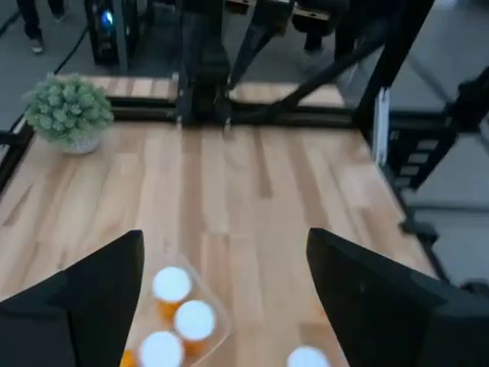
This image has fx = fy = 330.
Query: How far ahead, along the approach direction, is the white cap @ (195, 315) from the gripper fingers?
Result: 21.0 centimeters
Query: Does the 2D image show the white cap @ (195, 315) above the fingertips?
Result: no
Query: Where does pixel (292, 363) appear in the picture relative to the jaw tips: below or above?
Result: below
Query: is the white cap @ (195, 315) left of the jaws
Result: yes
